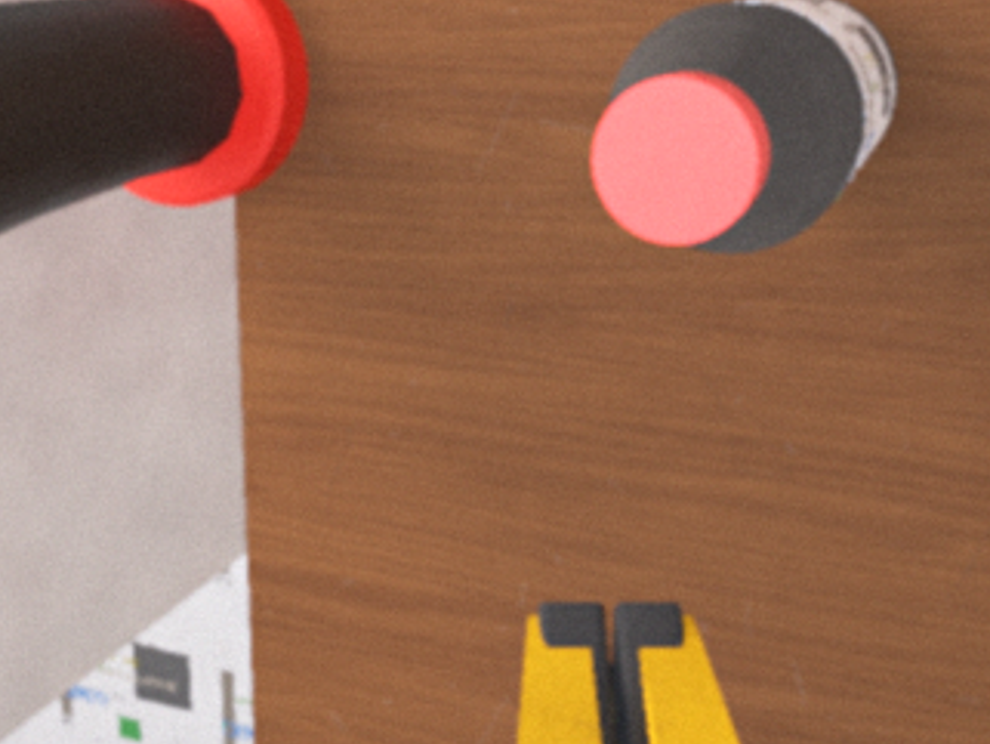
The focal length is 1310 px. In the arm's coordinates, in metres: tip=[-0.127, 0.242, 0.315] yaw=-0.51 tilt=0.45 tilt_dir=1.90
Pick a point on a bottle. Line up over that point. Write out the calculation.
Bottle: at (713, 140)
Going straight down, the gripper lands at: (864, 207)
Error right in the image ~ -0.013 m
Error up in the image ~ 0.040 m
Image right, in the arm's axes = (cos(yaw), sin(yaw)) = (cos(-0.51), sin(-0.51)) = (0.873, -0.488)
Image up, in the arm's axes = (-sin(yaw), cos(yaw)) = (0.488, 0.873)
Move = error right * image right + error up * image up = -0.013 * (0.873, -0.488) + 0.040 * (0.488, 0.873) = (0.008, 0.041) m
Goal = tip + move = (-0.127, 0.242) + (0.008, 0.041) = (-0.119, 0.283) m
Length of the move = sqrt(0.008**2 + 0.041**2) = 0.042 m
Already lined up (within 0.02 m)? 0.042 >= 0.02, so no
